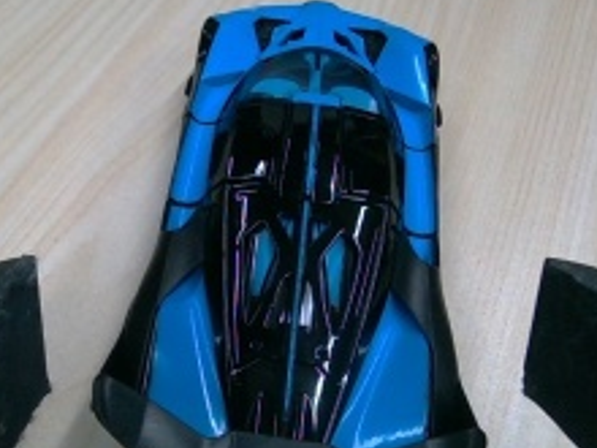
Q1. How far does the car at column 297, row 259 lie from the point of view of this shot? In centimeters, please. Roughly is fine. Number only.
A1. 12

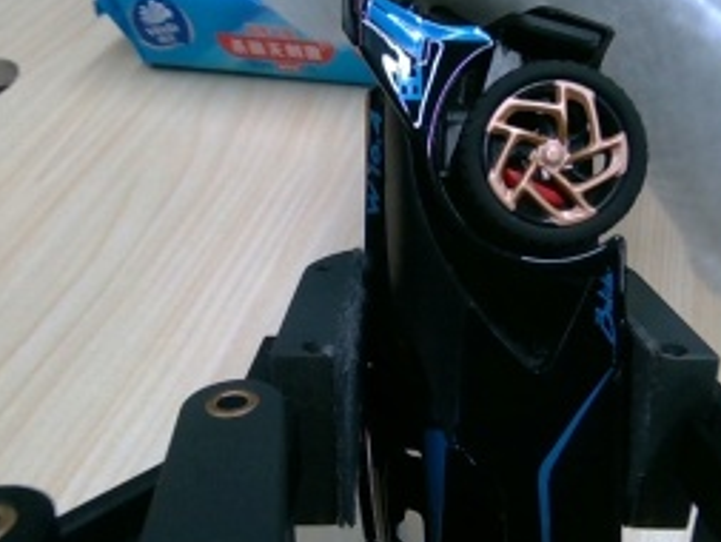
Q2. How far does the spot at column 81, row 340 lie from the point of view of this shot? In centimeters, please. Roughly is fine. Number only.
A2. 24

